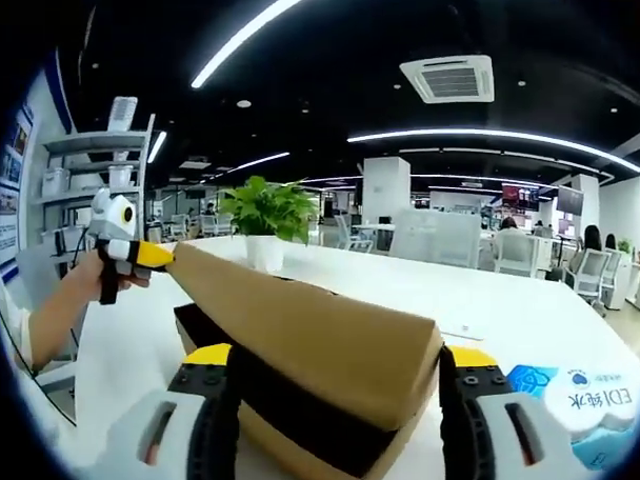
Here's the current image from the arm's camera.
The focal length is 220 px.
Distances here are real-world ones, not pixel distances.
Q: Compute the norm of the vector from the point at (466, 360) to the point at (143, 250). A rough figure will do.
A: Roughly 30 centimetres
Q: Depth-wise, the point at (348, 207) or the point at (506, 199): which comes first?
A: The point at (506, 199)
Q: Of the two, the point at (143, 250) and the point at (394, 259), which one is farther back?
A: The point at (394, 259)
